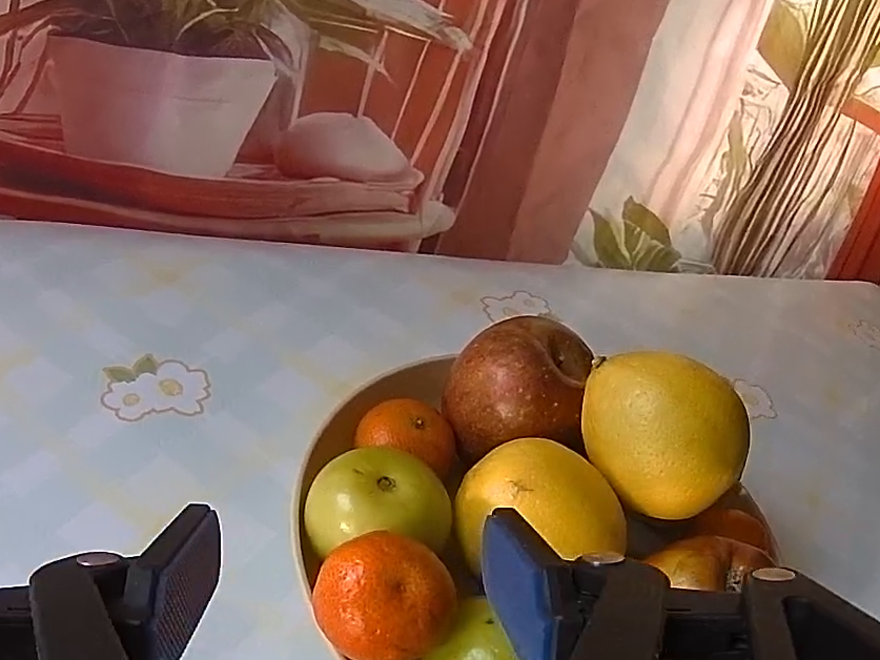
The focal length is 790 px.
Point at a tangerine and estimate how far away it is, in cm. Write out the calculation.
Position in the image: (383, 600)
Endpoints: (335, 648), (431, 552)
Size in pixels = sqrt((431 - 335)^2 + (648 - 552)^2) = 136 px
Actual size: about 3.8 cm
Depth = focal length * actual size / size in pixels = 790 * 3.8 / 136 = 22.1 cm
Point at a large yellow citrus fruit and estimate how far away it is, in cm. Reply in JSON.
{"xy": [663, 425], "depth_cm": 23.9}
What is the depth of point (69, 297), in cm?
35.2
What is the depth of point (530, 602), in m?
0.106
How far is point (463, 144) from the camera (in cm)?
52.2
